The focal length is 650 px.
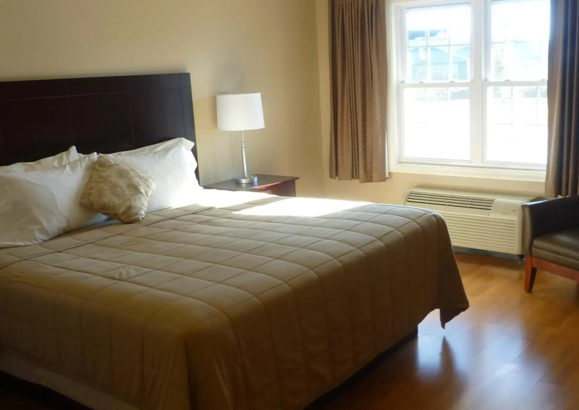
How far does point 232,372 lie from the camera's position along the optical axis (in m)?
2.26

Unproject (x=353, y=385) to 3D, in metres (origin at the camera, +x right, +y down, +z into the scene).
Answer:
(0.31, 0.86, 3.08)

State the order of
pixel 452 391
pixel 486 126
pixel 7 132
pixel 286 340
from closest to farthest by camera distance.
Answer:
pixel 286 340, pixel 452 391, pixel 7 132, pixel 486 126

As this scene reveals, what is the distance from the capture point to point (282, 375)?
8.10 ft

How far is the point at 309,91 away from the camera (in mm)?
5702

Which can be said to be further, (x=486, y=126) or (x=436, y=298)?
(x=486, y=126)

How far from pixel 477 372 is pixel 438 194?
223 centimetres

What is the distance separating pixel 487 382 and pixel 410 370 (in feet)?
1.24

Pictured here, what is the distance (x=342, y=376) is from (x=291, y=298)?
52 centimetres

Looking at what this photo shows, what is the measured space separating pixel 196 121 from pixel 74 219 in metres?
1.52

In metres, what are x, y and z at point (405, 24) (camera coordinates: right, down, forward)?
(0.95, -1.48, 5.34)

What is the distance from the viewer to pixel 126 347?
2.31 m

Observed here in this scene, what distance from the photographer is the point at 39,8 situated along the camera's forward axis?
12.3ft

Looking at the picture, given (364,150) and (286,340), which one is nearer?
(286,340)

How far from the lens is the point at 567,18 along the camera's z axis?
14.1ft

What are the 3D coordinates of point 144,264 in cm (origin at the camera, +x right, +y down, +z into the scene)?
(-62, 26, 281)

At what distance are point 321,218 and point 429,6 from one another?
2.58 meters

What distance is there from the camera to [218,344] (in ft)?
7.20

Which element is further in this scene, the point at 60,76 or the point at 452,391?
the point at 60,76

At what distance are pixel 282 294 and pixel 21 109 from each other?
2.06 meters

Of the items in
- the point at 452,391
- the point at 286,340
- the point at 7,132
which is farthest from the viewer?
the point at 7,132

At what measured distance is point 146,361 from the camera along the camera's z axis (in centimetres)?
224

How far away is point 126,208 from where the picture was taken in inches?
141
